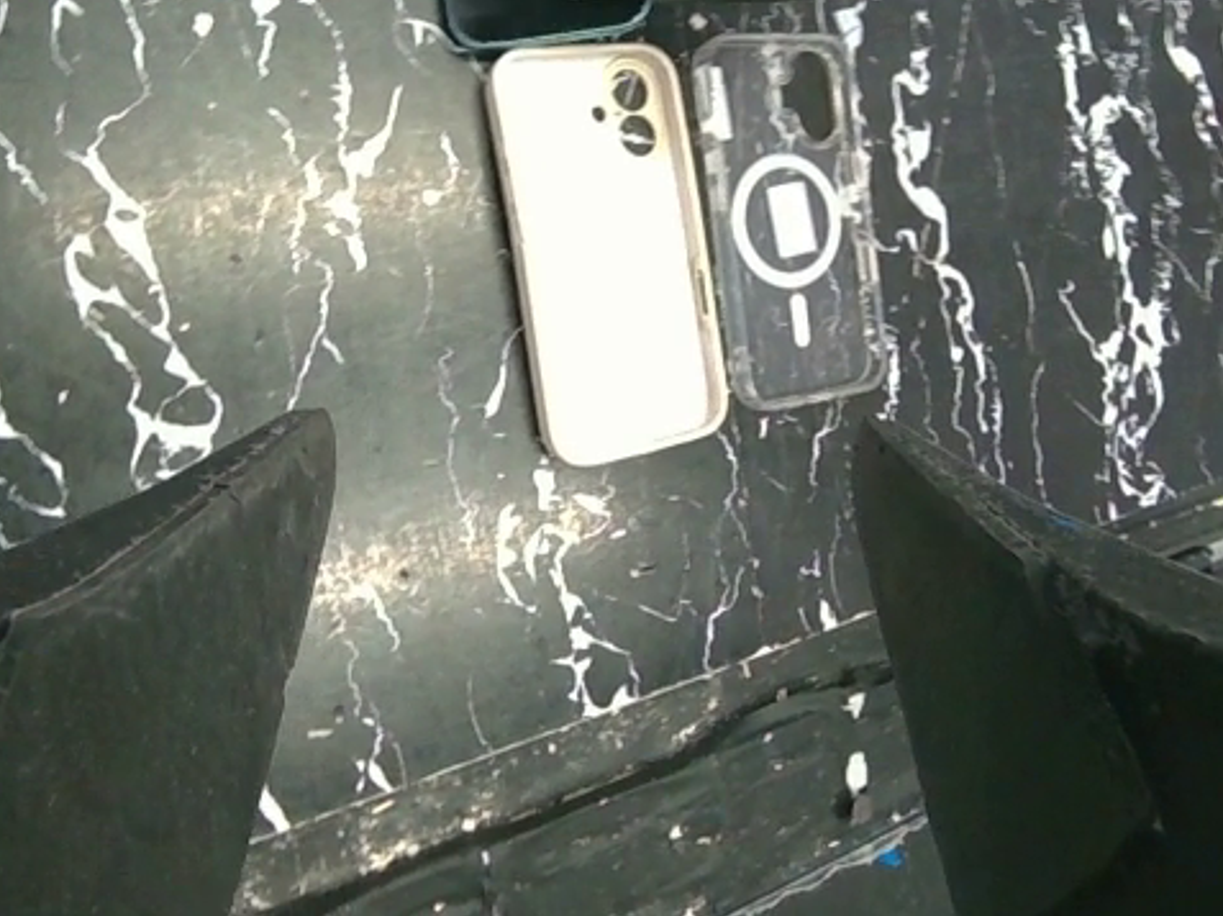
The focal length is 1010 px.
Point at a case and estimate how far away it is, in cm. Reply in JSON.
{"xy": [785, 162], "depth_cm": 42.0}
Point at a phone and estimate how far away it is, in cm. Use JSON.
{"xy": [590, 132], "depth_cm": 37.8}
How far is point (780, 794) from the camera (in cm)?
41.0
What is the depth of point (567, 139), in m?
0.373
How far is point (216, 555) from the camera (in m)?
0.107
